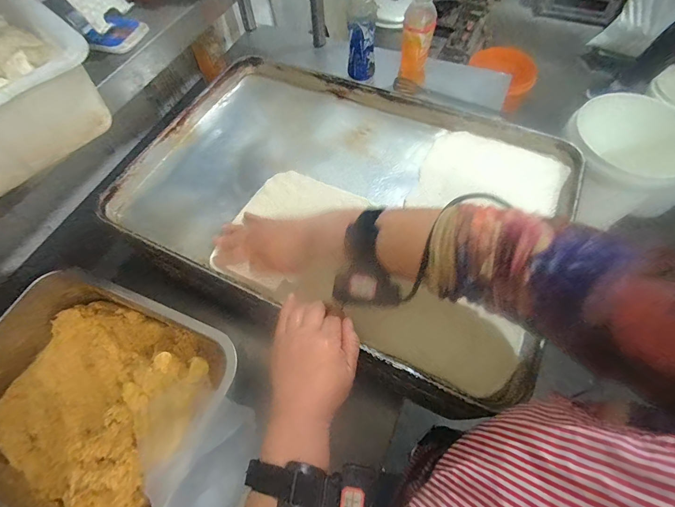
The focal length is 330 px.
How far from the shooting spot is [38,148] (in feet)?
1.131

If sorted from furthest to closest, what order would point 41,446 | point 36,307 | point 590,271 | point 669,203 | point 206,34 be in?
point 669,203 > point 206,34 > point 36,307 > point 41,446 > point 590,271

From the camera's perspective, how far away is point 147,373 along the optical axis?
1.465ft

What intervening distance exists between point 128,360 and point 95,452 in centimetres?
14.2

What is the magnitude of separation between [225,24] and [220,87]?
0.556 m

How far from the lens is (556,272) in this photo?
0.243 meters

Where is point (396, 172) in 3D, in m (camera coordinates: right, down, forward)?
(0.087, -0.119, 0.495)

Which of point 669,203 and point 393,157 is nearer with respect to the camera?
point 393,157

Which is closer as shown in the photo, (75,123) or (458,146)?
(75,123)

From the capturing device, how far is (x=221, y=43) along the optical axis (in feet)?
3.317

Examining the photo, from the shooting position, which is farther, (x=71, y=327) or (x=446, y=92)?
(x=446, y=92)

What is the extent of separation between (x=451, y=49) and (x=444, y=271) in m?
1.817

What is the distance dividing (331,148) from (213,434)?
0.423m

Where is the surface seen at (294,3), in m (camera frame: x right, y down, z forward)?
(-0.151, -0.883, 1.183)

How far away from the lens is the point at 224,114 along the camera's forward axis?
1.874 ft

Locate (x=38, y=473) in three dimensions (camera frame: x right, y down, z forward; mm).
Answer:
(-377, 278, 414)

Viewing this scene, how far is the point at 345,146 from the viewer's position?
1.743 feet

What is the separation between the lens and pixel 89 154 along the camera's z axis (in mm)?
785

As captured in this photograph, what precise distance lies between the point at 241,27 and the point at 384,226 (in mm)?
1005

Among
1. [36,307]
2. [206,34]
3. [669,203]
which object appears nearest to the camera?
[36,307]

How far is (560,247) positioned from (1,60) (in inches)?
25.37

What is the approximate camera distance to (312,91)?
59.3cm

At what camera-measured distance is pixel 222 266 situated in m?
0.432
